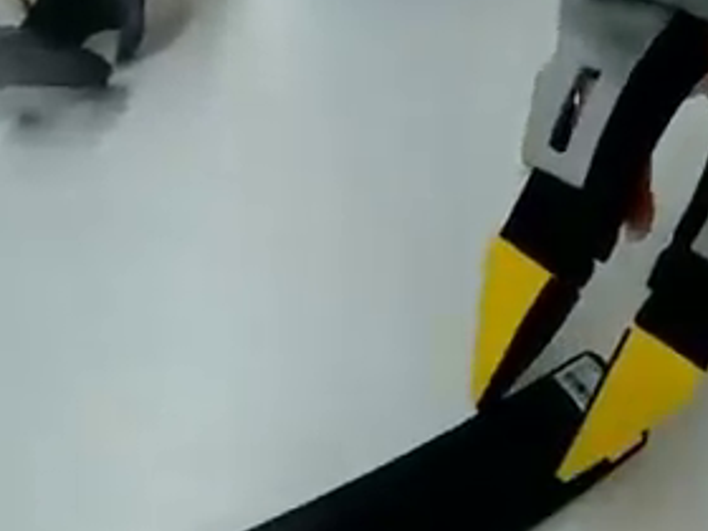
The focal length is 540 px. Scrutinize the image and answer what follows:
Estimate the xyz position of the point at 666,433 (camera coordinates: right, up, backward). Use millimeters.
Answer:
(113, -52, -159)

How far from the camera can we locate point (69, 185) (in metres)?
0.266

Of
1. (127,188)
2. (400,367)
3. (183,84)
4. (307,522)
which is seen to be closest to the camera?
(307,522)

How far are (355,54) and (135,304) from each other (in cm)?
24.2

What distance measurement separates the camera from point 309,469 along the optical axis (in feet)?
0.506

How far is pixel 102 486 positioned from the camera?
0.148 meters

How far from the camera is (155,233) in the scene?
231mm

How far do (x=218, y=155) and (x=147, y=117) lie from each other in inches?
3.05

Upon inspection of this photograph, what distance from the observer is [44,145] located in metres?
0.302

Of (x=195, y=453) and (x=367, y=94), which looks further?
(x=367, y=94)

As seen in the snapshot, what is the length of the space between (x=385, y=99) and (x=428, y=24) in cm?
14.1

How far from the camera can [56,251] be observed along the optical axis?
22.8cm

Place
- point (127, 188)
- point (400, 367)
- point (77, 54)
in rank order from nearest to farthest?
1. point (400, 367)
2. point (127, 188)
3. point (77, 54)

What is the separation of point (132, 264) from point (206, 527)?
12.4 centimetres

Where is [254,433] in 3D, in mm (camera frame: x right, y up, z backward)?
(-31, -54, -163)

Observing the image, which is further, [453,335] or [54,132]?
[54,132]

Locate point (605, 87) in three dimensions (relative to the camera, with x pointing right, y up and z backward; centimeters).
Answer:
(6.9, 5.0, -12.8)

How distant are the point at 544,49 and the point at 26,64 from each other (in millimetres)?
358

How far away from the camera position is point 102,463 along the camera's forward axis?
15.4 centimetres

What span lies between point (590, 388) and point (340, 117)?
7.94 inches

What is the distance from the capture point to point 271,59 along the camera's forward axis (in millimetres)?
357

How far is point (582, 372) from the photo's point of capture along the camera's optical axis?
15.6 centimetres

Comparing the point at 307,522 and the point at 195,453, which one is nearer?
the point at 307,522
